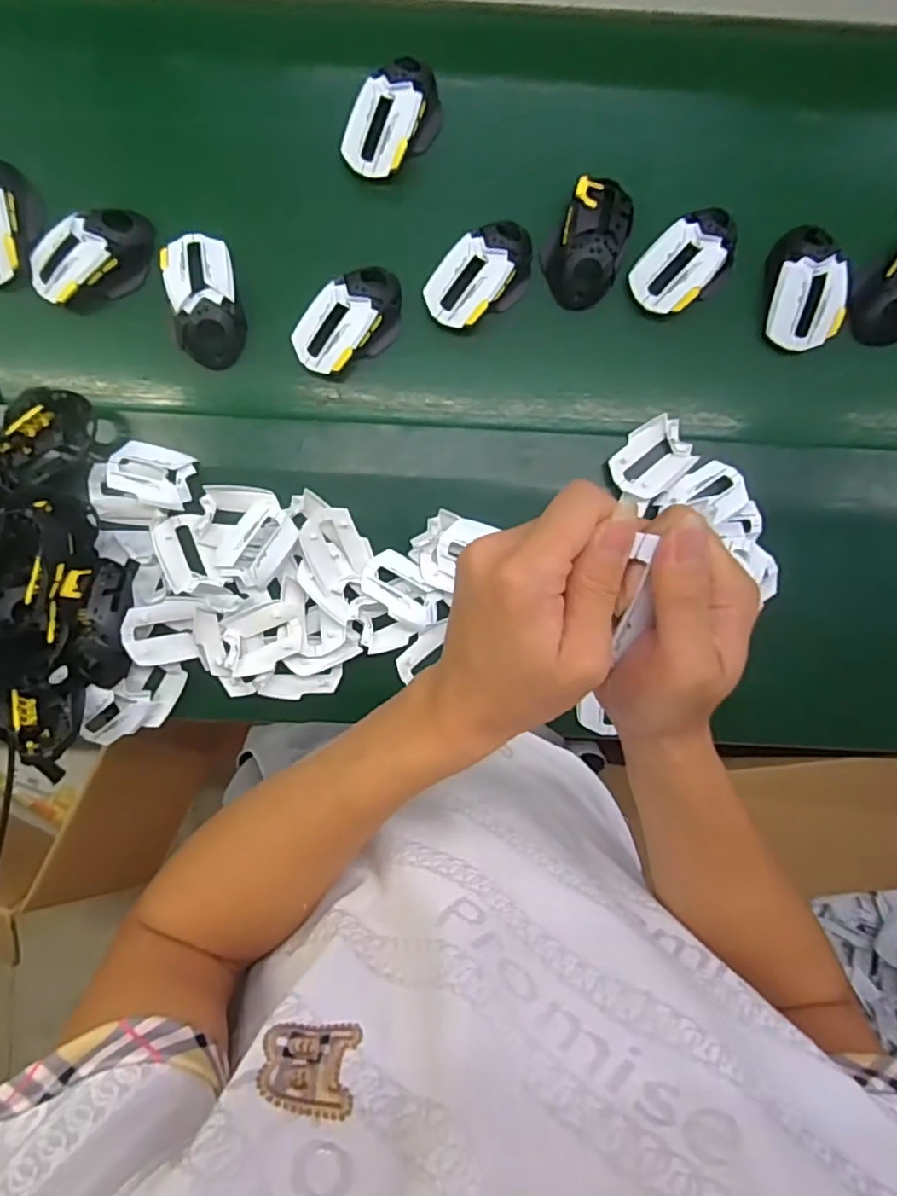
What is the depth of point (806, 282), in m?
0.580
